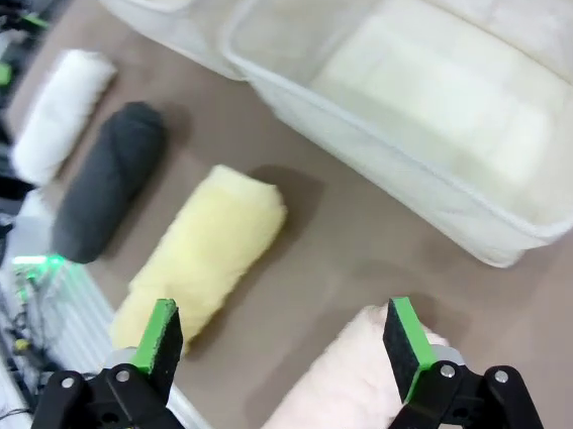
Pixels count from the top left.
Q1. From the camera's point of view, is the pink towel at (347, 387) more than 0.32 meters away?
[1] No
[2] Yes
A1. [1]

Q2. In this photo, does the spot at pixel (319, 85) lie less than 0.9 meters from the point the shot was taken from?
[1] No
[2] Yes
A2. [2]

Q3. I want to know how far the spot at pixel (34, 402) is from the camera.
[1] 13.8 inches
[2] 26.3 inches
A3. [2]

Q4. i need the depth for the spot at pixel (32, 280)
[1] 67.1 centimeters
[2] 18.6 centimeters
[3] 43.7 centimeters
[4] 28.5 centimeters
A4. [1]

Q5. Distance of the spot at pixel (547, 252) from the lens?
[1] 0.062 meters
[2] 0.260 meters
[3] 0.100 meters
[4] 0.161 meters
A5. [2]

